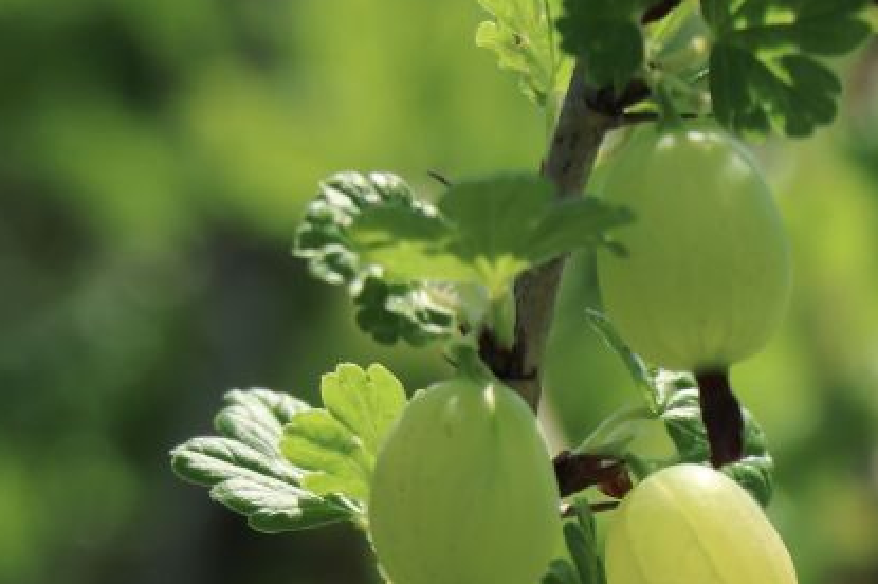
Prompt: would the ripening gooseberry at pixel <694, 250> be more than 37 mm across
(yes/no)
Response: no

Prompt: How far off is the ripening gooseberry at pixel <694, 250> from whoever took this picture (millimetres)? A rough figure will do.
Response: about 259 mm

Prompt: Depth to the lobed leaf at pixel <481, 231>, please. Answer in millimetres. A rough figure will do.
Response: about 256 mm

